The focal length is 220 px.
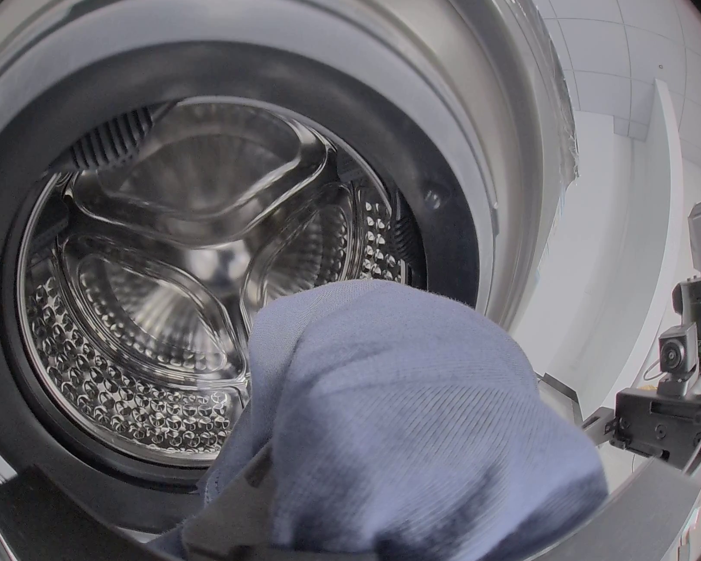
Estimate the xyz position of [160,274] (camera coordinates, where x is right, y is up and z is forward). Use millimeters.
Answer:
(-281, 11, 268)

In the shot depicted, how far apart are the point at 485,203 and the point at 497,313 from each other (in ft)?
0.420

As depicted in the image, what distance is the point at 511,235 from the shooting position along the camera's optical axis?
0.509ft

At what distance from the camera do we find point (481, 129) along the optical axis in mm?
98

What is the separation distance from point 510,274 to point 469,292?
7.4 centimetres

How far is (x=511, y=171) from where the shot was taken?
0.124 meters

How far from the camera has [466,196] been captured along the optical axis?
9.9cm

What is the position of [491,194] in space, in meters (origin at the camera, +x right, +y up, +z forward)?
(0.088, 0.054, 0.123)

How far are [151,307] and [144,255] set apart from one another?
3.27 inches

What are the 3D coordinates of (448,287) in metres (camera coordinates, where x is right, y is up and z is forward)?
(0.072, -0.005, 0.158)

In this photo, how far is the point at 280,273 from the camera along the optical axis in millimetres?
364

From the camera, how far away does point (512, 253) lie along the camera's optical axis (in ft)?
0.549

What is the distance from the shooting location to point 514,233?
6.13 inches

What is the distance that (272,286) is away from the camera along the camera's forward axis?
0.362 m

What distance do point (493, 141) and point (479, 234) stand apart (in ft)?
0.184

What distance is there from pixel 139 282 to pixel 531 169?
0.474 metres

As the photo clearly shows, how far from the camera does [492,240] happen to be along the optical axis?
0.142 meters

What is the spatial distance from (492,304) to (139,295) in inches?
17.71
